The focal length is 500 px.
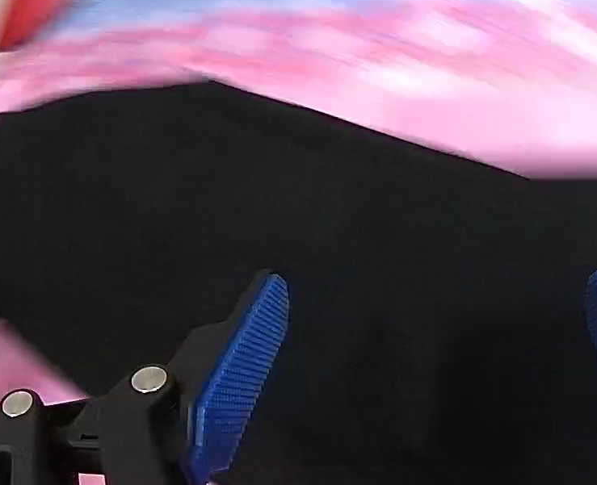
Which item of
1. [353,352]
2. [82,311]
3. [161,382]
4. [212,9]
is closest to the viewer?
[161,382]

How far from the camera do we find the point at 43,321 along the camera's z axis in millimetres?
301

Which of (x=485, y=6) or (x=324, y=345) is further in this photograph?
(x=485, y=6)

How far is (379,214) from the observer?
24.6 centimetres

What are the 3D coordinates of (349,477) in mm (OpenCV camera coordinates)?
(14, 93, 183)

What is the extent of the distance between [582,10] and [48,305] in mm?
426

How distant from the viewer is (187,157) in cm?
32.4

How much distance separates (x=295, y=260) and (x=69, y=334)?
0.156m

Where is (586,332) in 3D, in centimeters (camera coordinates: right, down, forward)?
(11.0, 4.0, 17.4)

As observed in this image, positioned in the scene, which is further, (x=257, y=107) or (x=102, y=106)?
(x=102, y=106)

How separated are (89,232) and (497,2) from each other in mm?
344

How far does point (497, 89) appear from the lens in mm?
277

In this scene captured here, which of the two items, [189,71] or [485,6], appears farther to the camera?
[189,71]

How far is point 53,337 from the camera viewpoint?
0.290 meters

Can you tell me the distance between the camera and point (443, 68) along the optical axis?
30.5 cm

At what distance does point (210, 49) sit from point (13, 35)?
1.460ft

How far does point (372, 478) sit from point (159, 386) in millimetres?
127

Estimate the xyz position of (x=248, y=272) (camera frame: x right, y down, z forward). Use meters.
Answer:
(-0.026, 0.016, 0.258)

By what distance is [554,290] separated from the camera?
18.9 cm

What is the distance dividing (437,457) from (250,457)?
7.9 centimetres

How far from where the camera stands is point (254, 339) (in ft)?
0.340

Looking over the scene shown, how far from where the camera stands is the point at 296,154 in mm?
290

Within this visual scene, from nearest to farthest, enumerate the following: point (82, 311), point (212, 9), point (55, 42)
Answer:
point (82, 311), point (212, 9), point (55, 42)
